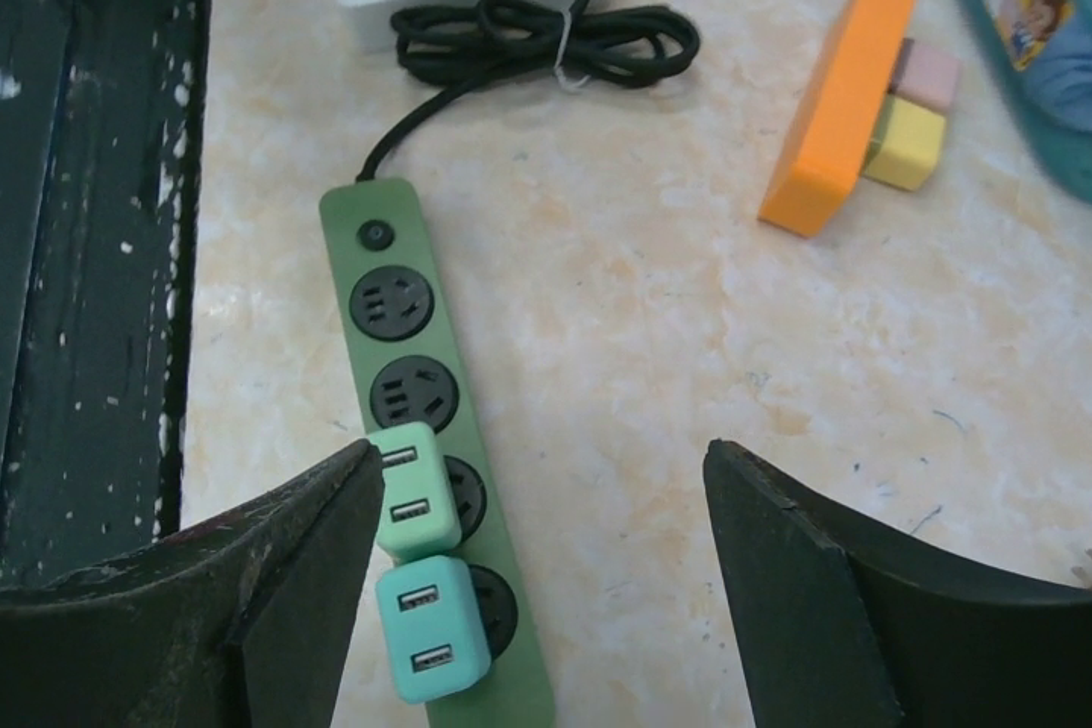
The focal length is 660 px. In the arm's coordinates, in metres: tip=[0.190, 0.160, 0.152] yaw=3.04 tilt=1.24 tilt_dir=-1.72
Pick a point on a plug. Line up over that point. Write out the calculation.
Plug: pixel (433, 625)
Going straight down, the gripper lands at: (514, 529)
Error right in the image ≈ -0.026 m
Error up in the image ≈ -0.036 m
Image right, in the arm's axes = (cos(yaw), sin(yaw)) = (cos(3.04), sin(3.04)) = (-0.995, 0.101)
Image up, in the arm's axes = (-sin(yaw), cos(yaw)) = (-0.101, -0.995)
Move = error right × image right + error up × image up = -0.026 × (-0.995, 0.101) + (-0.036) × (-0.101, -0.995) = (0.030, 0.033) m
Goal = tip + move = (0.190, 0.160) + (0.030, 0.033) = (0.220, 0.193) m
Distance to move = √(0.030² + 0.033²) = 0.045 m
Lined up already (within 0.02 m)? 0.045 ≥ 0.02, so no
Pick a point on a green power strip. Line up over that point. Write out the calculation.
Green power strip: pixel (369, 211)
Going straight down, the gripper lands at: (514, 529)
Error right in the image ≈ -0.071 m
Error up in the image ≈ 0.143 m
Image right, in the arm's axes = (cos(yaw), sin(yaw)) = (cos(3.04), sin(3.04)) = (-0.995, 0.101)
Image up, in the arm's axes = (-sin(yaw), cos(yaw)) = (-0.101, -0.995)
Move = error right × image right + error up × image up = -0.071 × (-0.995, 0.101) + 0.143 × (-0.101, -0.995) = (0.056, -0.149) m
Goal = tip + move = (0.190, 0.160) + (0.056, -0.149) = (0.246, 0.011) m
Distance to move = √(0.056² + (-0.149)²) = 0.159 m
Lined up already (within 0.02 m)? 0.159 ≥ 0.02, so no
